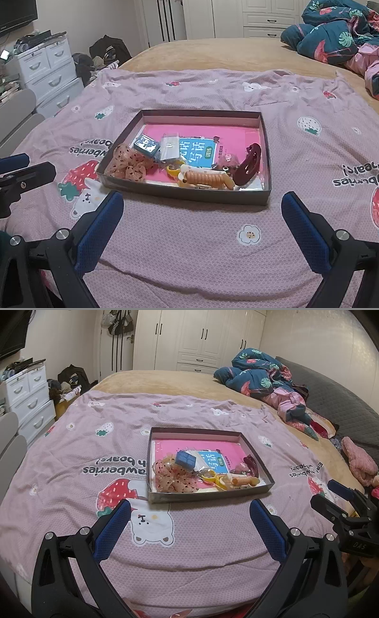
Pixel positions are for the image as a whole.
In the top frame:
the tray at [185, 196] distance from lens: 11.9 in
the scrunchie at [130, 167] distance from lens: 13.8 in
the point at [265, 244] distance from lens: 9.0 in
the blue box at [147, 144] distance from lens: 14.2 in
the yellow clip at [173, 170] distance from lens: 13.7 in
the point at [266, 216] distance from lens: 10.5 in
